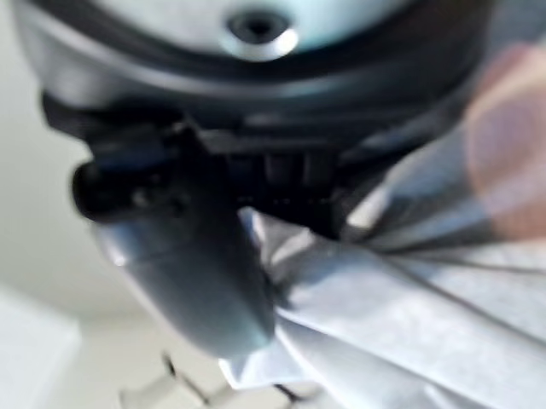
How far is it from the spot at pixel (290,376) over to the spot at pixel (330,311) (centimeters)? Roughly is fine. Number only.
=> 5
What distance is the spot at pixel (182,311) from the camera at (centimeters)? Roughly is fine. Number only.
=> 7
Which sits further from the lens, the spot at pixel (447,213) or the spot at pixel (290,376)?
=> spot at pixel (290,376)
